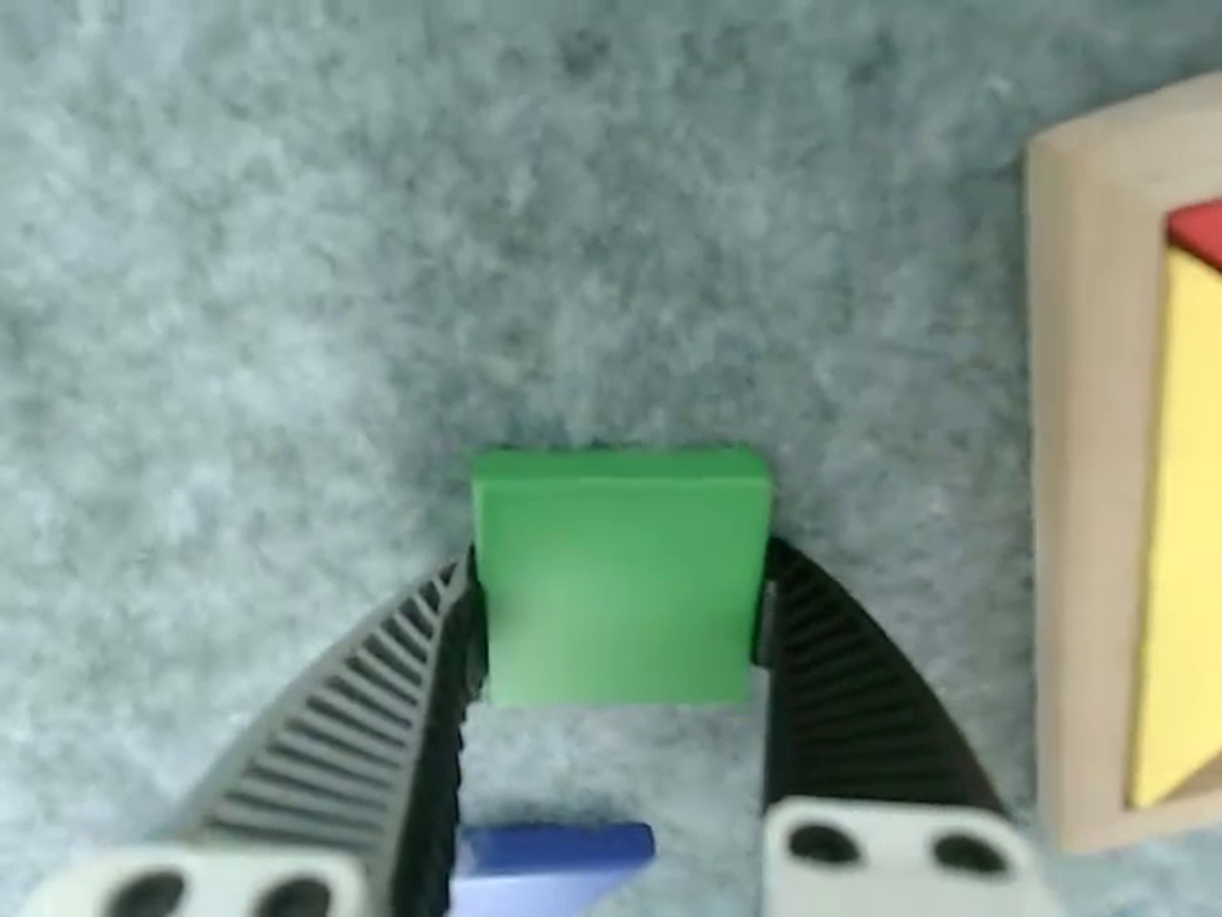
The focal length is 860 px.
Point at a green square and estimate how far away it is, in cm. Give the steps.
Location: (615, 610)
Edges: (478, 577), (763, 574)
Apparent span = √((763 - 478)² + (577 - 574)²) = 285 px
Actual span ≈ 3.6 cm
Depth = focal length × actual span / apparent span = 860 × 3.6 / 285 = 10.9 cm
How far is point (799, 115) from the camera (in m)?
0.088
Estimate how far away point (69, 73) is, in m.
0.083
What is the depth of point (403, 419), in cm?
10.5
